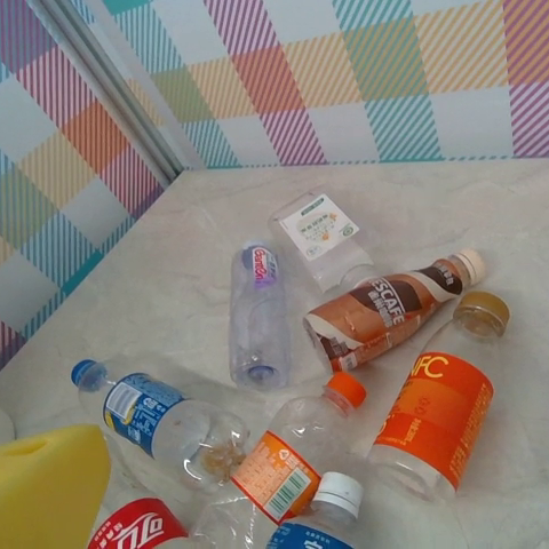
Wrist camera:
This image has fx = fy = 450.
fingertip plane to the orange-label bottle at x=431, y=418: 14.4 cm
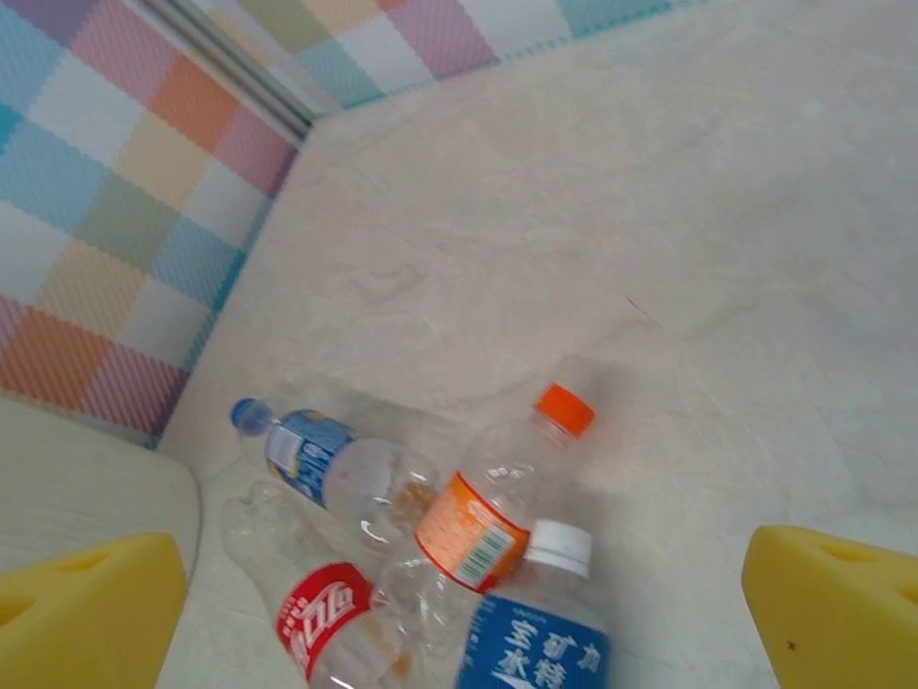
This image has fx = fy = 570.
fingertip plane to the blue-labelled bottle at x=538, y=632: 9.3 cm
